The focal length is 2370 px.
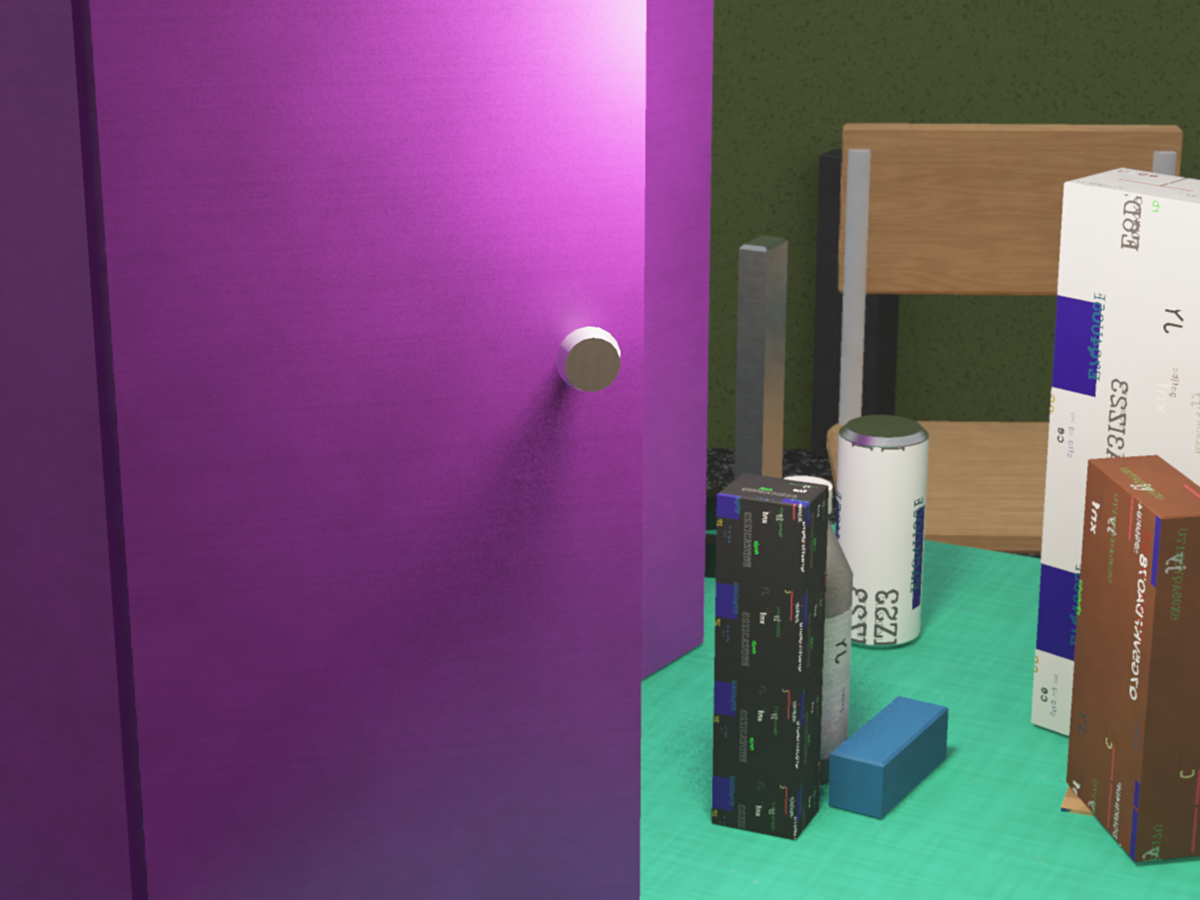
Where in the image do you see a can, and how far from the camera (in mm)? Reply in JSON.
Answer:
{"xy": [883, 525], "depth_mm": 1393}

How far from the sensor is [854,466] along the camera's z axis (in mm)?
1390

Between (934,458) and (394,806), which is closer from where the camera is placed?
(394,806)

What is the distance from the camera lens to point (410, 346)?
1003 millimetres

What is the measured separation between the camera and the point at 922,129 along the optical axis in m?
2.951

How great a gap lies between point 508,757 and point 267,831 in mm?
113

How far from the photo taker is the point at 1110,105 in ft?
13.913

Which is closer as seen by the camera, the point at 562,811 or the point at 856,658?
the point at 562,811

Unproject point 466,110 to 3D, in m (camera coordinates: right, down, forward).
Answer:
(-0.055, -0.140, 0.978)

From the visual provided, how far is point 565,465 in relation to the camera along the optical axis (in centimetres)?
103.6

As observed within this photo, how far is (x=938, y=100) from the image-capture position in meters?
4.248

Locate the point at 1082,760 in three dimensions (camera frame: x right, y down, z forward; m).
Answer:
(0.249, 0.160, 1.220)

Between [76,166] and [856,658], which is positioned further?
[856,658]

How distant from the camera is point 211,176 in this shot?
0.962m

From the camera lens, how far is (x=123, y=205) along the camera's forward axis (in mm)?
958

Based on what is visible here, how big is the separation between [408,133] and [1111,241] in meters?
0.414

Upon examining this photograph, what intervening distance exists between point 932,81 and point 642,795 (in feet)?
10.396

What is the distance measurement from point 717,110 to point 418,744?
330.5cm
